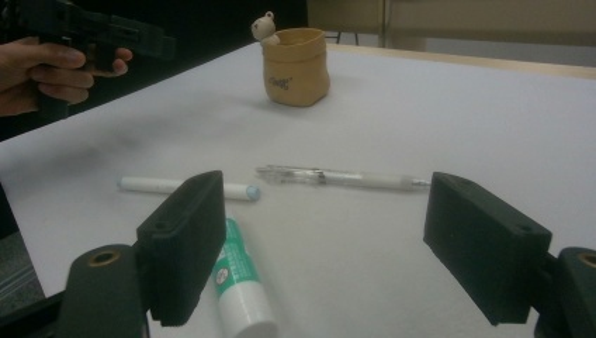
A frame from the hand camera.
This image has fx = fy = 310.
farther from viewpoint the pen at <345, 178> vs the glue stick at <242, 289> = pen
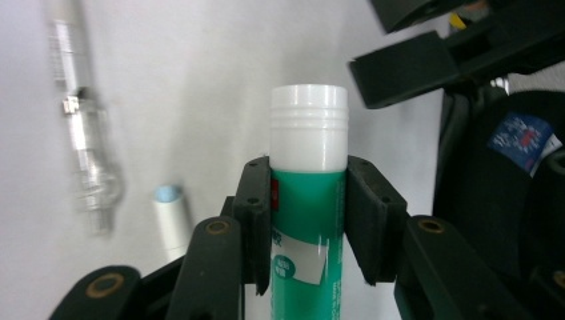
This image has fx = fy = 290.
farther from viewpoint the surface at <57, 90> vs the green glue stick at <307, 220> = surface at <57, 90>
